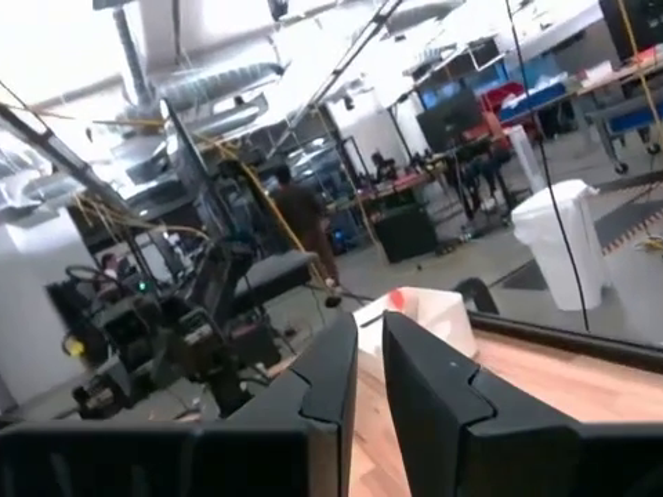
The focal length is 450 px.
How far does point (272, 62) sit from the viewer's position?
475.9 cm

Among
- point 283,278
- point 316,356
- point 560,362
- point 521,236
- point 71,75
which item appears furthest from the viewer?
point 71,75

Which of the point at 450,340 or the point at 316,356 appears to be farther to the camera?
the point at 450,340

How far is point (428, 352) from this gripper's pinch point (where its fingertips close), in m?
0.028

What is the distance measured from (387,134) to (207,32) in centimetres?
223.1

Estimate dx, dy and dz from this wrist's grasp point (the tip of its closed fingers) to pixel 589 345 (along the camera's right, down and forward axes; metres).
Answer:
(0.270, 0.087, 0.373)

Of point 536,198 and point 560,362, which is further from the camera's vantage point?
point 536,198

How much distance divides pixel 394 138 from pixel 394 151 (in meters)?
0.144

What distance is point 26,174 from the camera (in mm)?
4392

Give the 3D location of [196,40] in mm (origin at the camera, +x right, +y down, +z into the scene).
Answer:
(-1247, -1923, 4122)

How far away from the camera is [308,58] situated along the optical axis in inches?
193.98

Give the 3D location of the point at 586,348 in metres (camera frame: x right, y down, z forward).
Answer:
(0.280, 0.110, 0.487)

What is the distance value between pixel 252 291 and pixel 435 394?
1.136 metres

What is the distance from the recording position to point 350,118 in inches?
205.52

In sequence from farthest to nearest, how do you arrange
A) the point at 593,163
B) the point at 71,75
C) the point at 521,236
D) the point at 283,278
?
1. the point at 593,163
2. the point at 71,75
3. the point at 521,236
4. the point at 283,278

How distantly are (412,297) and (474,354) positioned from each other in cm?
15.7

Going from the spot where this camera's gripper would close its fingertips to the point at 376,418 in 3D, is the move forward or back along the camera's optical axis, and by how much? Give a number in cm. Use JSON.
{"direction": "forward", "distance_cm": 44.4}

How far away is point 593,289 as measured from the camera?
7.475 feet

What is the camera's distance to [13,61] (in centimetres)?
327.5

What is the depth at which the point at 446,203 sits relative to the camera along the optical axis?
5.279m

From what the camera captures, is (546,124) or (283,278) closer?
(283,278)

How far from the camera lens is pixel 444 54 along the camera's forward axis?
5.021m

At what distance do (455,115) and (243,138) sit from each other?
2.372 m

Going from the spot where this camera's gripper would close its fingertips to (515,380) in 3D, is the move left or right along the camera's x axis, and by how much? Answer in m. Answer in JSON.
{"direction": "right", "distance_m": 0.198}

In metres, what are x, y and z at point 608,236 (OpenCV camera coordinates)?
(1.955, -0.083, 3.131)

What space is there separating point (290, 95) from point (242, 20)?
1.118 m

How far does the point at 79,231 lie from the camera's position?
456.1cm
